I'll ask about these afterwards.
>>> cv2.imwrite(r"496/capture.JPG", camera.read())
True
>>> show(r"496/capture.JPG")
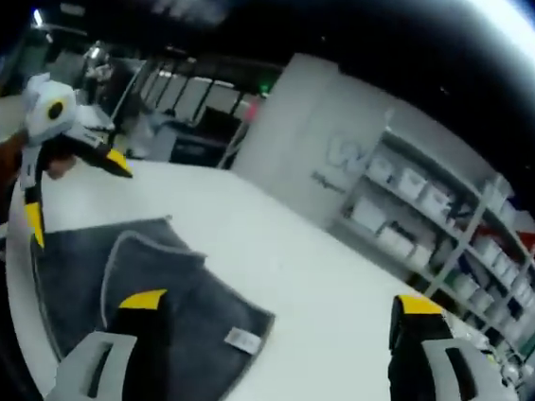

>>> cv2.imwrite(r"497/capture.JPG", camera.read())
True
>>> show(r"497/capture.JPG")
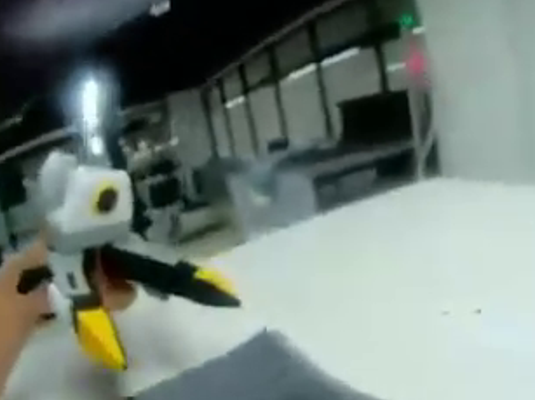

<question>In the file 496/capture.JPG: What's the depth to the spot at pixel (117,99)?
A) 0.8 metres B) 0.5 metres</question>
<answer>B) 0.5 metres</answer>
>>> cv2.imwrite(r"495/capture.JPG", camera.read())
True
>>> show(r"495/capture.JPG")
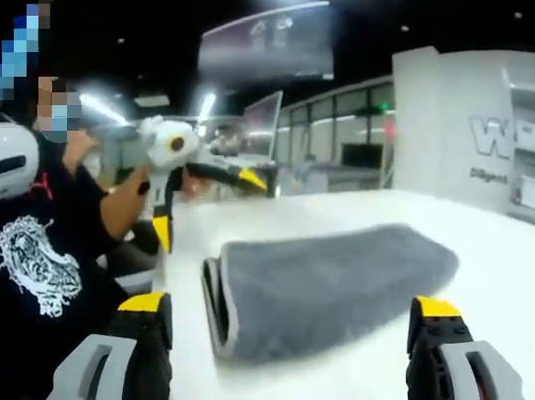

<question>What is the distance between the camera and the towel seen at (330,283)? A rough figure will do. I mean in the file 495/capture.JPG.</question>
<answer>0.2 metres</answer>
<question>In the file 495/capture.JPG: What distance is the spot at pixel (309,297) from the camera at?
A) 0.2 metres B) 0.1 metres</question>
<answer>A) 0.2 metres</answer>
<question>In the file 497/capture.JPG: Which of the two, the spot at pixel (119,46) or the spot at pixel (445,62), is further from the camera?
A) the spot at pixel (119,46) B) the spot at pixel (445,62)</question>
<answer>B) the spot at pixel (445,62)</answer>
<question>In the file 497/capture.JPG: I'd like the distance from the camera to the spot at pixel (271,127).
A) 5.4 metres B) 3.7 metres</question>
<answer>A) 5.4 metres</answer>
